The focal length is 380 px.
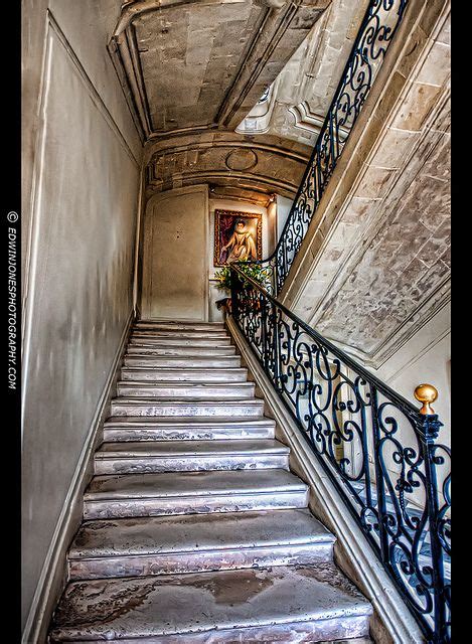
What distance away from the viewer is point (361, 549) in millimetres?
1791

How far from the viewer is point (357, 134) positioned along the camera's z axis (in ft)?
10.4

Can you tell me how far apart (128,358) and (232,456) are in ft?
5.42

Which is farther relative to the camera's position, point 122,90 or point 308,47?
point 308,47

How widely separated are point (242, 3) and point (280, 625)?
12.5ft

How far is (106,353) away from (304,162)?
527 centimetres

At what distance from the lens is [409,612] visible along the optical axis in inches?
59.2

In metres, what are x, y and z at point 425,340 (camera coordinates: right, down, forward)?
(2.44, 0.24, 4.85)

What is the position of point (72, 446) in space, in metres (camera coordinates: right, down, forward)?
(-0.86, 0.65, 1.98)

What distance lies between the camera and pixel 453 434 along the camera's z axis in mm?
1087

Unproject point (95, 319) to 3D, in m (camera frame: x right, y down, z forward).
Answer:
(-0.93, -0.02, 2.48)

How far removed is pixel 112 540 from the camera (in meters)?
1.85

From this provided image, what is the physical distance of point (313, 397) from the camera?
8.41 feet

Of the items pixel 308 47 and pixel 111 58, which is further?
pixel 308 47

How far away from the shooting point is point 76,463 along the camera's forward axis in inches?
80.7

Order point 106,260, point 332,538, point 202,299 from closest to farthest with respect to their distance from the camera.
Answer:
point 332,538 → point 106,260 → point 202,299

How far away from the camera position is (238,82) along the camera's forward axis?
3760 mm

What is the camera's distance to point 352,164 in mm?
3281

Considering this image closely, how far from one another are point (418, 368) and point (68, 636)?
4.78m

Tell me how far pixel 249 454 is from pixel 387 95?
279cm

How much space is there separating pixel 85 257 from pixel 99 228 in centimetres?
48

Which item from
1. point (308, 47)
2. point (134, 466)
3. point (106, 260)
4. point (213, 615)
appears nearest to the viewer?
point (213, 615)

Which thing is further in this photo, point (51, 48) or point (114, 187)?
point (114, 187)
